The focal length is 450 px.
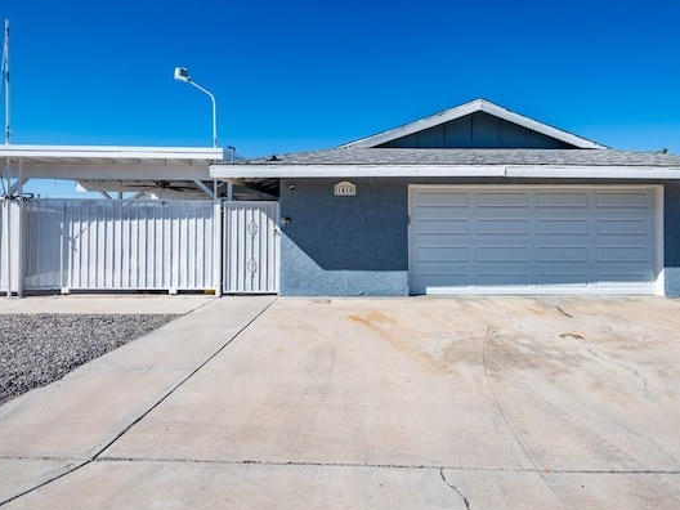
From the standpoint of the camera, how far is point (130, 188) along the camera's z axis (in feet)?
53.5

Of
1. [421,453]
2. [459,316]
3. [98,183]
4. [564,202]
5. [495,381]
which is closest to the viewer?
[421,453]

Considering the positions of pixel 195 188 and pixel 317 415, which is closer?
pixel 317 415

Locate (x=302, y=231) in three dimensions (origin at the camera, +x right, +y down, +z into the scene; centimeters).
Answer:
(-77, -49, 933)

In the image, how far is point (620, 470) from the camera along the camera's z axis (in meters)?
2.83

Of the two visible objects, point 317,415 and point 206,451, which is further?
point 317,415

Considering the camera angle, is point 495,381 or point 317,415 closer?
point 317,415

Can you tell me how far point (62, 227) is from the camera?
9.92 meters

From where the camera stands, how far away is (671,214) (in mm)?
8998

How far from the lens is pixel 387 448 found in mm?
3158

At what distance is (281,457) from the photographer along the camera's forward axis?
120 inches

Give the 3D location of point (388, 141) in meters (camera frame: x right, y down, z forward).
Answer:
(1.18, -2.77, 10.91)

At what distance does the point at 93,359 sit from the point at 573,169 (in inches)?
328

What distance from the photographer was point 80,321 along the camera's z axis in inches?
287

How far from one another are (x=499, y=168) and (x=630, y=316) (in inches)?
134

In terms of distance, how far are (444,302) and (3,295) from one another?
9.28 meters

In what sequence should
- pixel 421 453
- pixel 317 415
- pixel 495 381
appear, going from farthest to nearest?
pixel 495 381
pixel 317 415
pixel 421 453

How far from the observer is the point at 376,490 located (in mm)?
2659

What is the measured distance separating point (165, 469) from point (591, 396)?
11.9 feet

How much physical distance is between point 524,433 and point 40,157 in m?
11.0

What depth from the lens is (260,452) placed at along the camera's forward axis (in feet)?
10.3

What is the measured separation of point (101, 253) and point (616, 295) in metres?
11.0

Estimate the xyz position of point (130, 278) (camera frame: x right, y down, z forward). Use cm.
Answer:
(-450, 51, 992)
